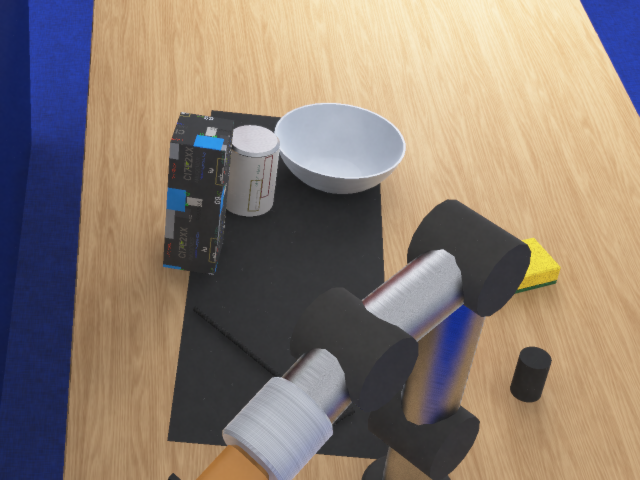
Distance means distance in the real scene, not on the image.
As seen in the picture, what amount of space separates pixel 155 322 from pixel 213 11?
2.635ft

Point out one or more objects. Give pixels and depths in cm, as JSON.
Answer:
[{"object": "can", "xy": [252, 171], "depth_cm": 180.0}, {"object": "cylinder", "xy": [530, 374], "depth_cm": 160.3}]

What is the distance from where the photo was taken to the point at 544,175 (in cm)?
202.1

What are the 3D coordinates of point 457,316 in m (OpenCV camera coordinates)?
(0.131, 0.073, 1.266)

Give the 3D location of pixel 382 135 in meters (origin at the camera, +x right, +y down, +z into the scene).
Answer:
(0.093, -0.155, 1.975)

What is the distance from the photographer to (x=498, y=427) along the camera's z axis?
1591mm

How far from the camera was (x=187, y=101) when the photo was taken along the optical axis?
2.065m

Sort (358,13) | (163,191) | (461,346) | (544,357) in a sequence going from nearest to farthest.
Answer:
(461,346), (544,357), (163,191), (358,13)

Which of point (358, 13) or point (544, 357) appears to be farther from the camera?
point (358, 13)

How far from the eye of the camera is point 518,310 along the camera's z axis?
1.765m

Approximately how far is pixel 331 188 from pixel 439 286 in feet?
2.208

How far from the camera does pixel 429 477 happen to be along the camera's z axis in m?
1.405

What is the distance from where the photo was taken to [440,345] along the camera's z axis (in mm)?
1290

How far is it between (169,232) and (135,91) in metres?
0.431

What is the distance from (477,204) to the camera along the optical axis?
1.942 m

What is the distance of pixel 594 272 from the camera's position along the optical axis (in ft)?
6.065

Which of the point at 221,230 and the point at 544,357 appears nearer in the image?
the point at 544,357

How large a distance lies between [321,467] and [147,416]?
210 mm
